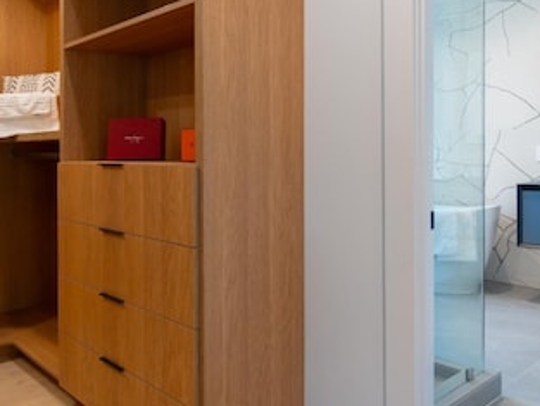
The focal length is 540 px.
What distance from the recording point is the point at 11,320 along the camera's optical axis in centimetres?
301

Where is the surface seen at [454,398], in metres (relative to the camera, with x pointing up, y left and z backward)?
(-0.81, -0.74, -2.45)

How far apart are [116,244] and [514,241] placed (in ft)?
12.7

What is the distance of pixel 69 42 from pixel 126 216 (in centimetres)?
88

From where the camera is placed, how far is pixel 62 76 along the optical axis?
220cm

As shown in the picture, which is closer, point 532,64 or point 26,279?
point 26,279

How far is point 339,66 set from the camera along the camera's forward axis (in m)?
1.85

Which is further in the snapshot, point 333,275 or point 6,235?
point 6,235

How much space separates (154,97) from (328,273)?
117 centimetres

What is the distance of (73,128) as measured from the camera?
7.34 ft

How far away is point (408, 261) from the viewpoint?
5.67 feet

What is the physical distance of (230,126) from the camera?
1.69 metres

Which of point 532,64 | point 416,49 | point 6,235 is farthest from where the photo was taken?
point 532,64

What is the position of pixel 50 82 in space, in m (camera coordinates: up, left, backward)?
(0.62, 1.12, -2.59)

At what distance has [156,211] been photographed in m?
1.76

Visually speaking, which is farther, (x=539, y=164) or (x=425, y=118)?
(x=539, y=164)

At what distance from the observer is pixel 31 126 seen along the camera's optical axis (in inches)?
97.8

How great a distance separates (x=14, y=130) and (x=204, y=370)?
1623mm

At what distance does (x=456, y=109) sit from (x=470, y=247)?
665 mm

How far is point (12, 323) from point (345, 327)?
2078 millimetres

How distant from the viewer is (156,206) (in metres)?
1.76

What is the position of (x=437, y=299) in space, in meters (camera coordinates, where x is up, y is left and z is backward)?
(-0.38, -0.63, -2.30)

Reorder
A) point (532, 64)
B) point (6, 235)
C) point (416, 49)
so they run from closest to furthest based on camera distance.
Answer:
point (416, 49) < point (6, 235) < point (532, 64)
